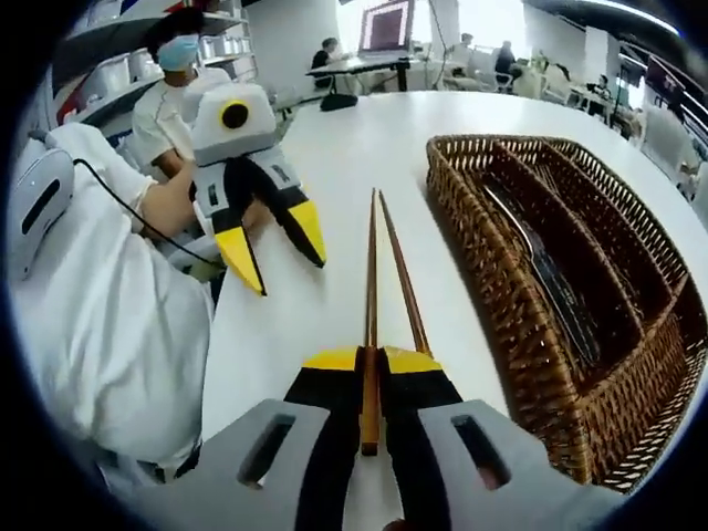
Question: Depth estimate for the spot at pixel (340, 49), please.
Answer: Roughly 250.1 cm.

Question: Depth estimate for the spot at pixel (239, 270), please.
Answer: Roughly 12.8 cm.

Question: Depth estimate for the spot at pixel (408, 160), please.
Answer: Roughly 28.1 cm.

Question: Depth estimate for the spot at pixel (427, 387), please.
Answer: Roughly 7.3 cm.

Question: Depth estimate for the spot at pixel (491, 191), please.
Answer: Roughly 21.6 cm.

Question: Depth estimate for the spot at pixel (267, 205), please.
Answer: Roughly 18.6 cm.

